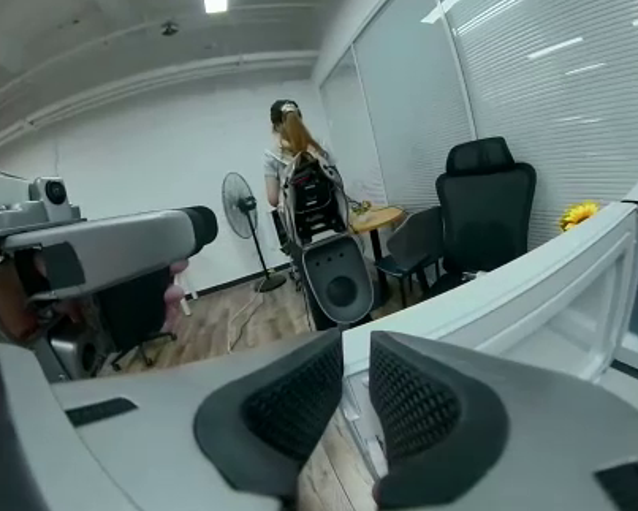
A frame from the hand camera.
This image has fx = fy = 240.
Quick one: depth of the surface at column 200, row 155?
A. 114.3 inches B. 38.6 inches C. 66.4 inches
A
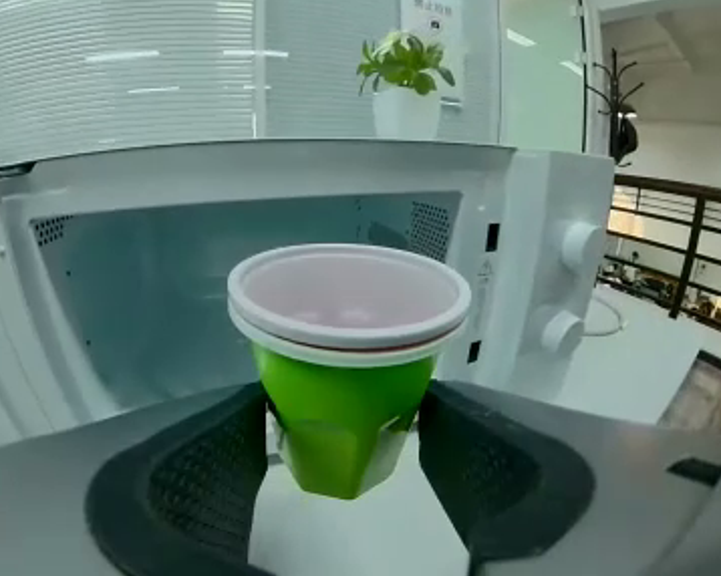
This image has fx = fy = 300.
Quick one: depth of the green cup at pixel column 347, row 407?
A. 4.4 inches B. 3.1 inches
B
